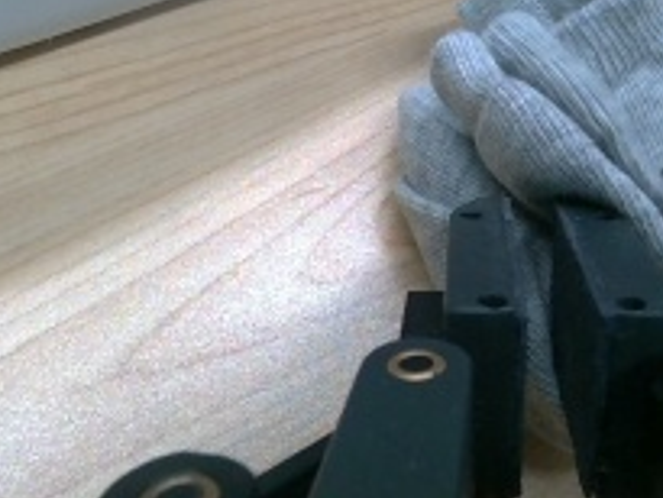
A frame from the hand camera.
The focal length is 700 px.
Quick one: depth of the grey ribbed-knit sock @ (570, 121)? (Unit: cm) Roughly 8.9 centimeters.
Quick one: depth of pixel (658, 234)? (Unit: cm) Roughly 8.1 centimeters.
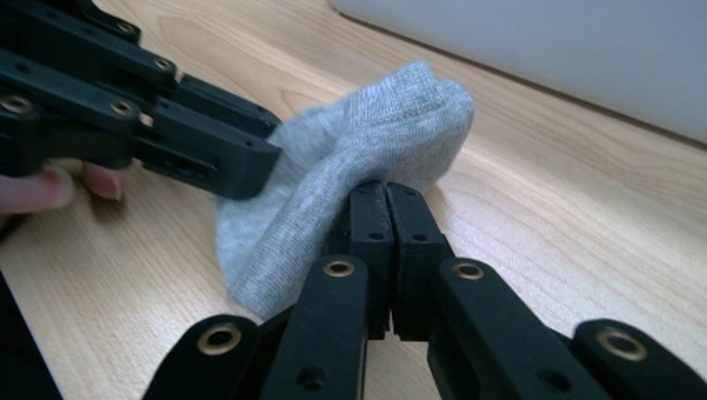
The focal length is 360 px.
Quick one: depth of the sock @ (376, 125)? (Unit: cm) Roughly 9.0 centimeters.
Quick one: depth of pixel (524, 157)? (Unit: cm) Roughly 14.5 centimeters.
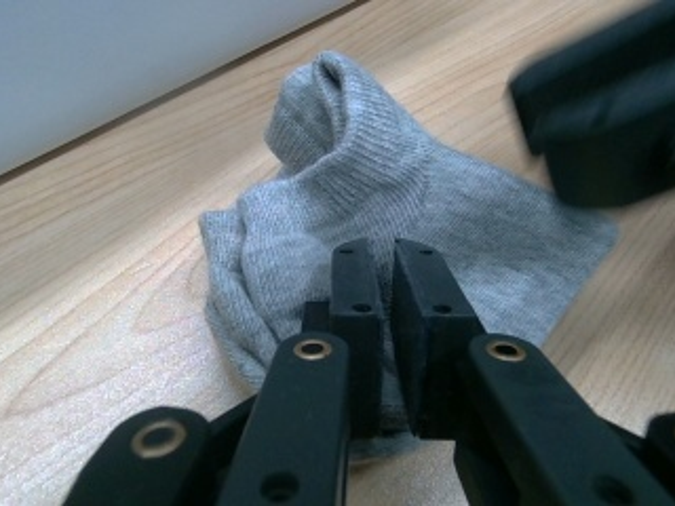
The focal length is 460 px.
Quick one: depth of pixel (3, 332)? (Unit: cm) Roughly 11.0 centimeters.
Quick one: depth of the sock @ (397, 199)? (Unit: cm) Roughly 9.9 centimeters.
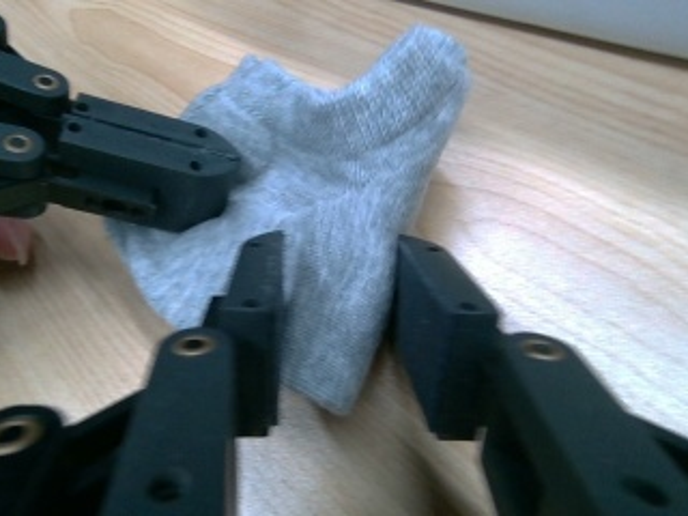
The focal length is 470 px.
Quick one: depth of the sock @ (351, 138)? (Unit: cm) Roughly 9.9 centimeters.
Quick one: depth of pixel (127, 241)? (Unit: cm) Roughly 10.8 centimeters.
